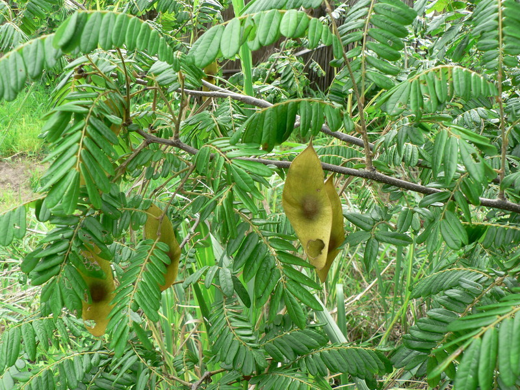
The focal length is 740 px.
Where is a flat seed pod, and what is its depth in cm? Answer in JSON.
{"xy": [309, 206], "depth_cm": 45.5}
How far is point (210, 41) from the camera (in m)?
0.420
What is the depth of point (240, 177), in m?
0.449
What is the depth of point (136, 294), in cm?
44.8
